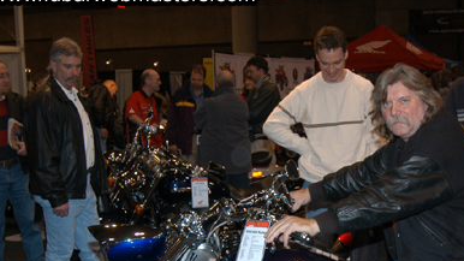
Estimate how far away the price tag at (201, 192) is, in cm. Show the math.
Opposite edges: (199, 177), (200, 208)
Real span: about 18.5 cm
Span in the image = sqrt((200 - 199)^2 + (208 - 177)^2) = 31 px
Focal length: about 810 px
Depth = focal length * real span / span in the image = 810 * 18.5 / 31 = 483.4 cm
